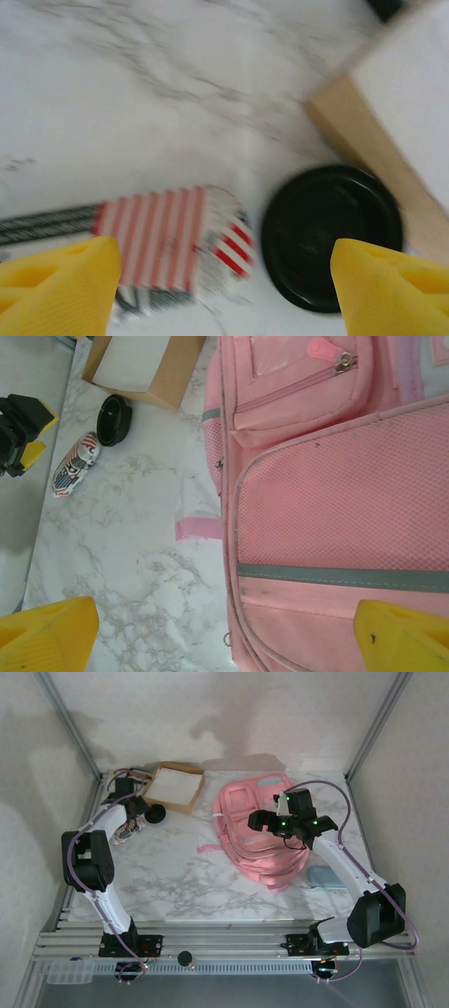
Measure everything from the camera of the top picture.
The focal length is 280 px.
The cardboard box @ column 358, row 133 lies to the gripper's right.
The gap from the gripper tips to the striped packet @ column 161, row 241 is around 5.2 cm.
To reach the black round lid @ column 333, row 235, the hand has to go right.
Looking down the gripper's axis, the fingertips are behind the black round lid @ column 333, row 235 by 6.0 cm.
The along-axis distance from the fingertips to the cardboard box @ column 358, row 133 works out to 8.3 cm.
